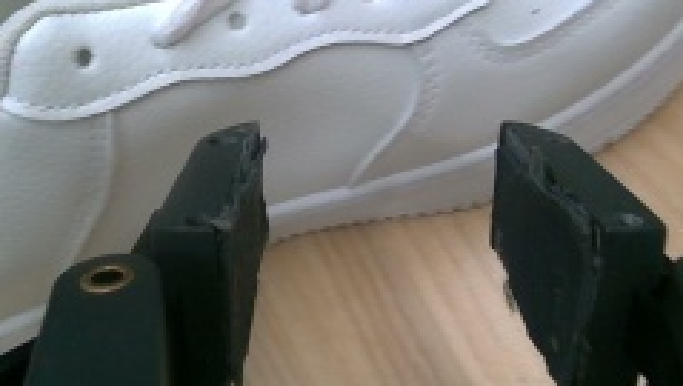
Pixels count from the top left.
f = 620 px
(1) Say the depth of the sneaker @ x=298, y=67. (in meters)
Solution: Its depth is about 0.134 meters.
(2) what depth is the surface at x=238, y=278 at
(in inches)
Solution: It's about 3.2 inches away.
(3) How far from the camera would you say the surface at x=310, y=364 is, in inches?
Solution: Approximately 7.0 inches.
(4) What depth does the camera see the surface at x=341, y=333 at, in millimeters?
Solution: Maybe 181 millimeters.
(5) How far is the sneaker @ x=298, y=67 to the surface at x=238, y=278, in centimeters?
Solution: 6.6 centimeters
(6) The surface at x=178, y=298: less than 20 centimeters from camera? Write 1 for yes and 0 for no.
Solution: 1
